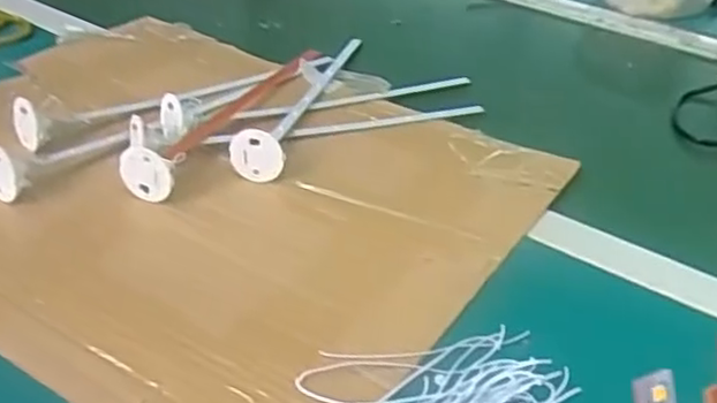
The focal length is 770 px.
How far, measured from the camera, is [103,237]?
486mm

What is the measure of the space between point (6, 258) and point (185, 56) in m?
0.30

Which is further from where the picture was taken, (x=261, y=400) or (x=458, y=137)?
(x=458, y=137)

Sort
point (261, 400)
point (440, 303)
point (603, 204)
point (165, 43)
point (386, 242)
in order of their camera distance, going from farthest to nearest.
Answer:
point (165, 43) > point (603, 204) > point (386, 242) > point (440, 303) > point (261, 400)

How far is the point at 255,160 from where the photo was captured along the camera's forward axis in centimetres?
53.7

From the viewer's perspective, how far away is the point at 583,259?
0.49 meters

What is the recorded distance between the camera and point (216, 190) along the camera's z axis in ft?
1.74

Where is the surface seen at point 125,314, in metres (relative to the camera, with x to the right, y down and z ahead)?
(-0.131, 0.063, 0.430)

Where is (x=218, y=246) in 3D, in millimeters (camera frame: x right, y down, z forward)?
(-89, 29, 487)

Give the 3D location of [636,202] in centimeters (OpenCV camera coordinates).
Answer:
(21.0, 0.0, 57.9)

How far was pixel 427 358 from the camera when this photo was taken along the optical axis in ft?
1.36

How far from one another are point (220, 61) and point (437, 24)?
0.27m

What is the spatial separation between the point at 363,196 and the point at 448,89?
0.723 feet

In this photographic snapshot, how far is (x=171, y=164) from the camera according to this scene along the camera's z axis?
51.0 centimetres

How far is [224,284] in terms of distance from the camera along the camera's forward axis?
461 millimetres

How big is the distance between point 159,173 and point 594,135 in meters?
0.38

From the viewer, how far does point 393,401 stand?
1.269ft

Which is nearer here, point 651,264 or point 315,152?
point 651,264

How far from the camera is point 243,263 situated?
47.9 centimetres

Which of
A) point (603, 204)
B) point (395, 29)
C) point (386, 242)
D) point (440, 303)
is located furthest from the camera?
point (395, 29)

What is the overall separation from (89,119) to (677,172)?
1.538ft

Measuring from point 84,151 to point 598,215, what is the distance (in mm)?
372

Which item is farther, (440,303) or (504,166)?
(504,166)
